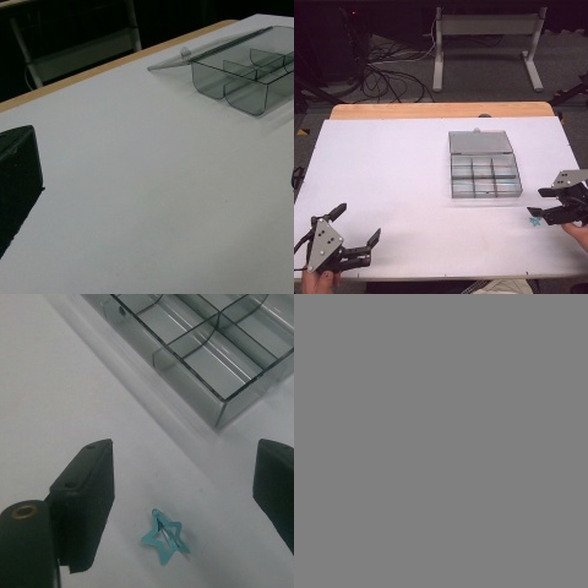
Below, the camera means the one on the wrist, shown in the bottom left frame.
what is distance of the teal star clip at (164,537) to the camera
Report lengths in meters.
Approx. 0.151 m.
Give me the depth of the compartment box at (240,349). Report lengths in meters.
Approx. 0.192 m.
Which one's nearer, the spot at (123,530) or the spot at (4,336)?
The spot at (123,530).
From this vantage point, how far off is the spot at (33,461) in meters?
Approx. 0.174 m.
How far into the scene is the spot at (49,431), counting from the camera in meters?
Approx. 0.182 m.
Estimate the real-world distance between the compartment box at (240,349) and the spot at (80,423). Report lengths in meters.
Approx. 0.127 m.
